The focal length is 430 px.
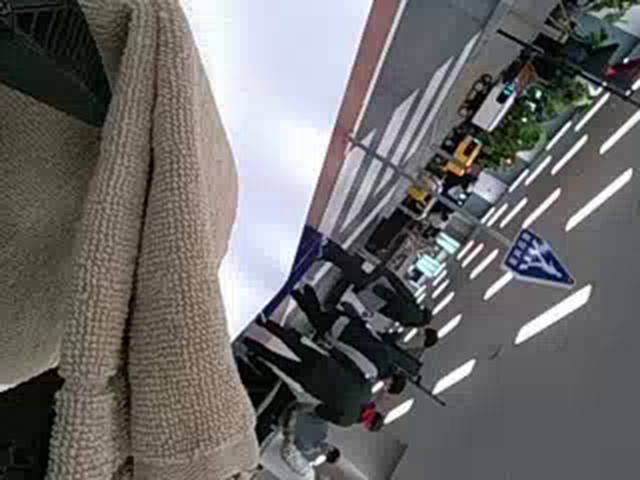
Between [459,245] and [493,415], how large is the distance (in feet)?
12.43

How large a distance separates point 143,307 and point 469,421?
5.48m

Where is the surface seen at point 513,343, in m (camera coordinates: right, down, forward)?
(2.241, 1.204, 5.218)

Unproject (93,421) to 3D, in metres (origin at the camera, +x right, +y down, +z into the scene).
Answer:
(-0.072, 0.058, 0.132)

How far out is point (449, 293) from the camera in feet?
26.09

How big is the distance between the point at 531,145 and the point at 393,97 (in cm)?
436.2

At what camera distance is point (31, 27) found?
118mm

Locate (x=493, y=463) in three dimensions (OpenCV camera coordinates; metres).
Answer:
(1.575, 2.045, 4.071)

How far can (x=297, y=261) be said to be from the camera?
237.8cm

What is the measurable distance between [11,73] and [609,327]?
4.58 meters

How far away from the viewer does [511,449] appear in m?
3.96

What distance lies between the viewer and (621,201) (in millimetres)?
5093

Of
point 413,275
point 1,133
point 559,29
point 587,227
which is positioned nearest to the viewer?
point 1,133

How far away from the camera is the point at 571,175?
7.06m

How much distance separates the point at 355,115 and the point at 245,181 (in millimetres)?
3088

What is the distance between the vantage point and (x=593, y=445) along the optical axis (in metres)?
3.18

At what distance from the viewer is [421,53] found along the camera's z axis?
3781 millimetres

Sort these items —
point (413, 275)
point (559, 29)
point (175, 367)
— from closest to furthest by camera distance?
point (175, 367) < point (559, 29) < point (413, 275)

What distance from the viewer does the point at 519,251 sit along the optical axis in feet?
10.73

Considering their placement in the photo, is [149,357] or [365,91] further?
[365,91]

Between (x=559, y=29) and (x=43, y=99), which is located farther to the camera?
(x=559, y=29)

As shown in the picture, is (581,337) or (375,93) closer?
(375,93)

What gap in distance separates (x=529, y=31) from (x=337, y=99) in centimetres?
739.9
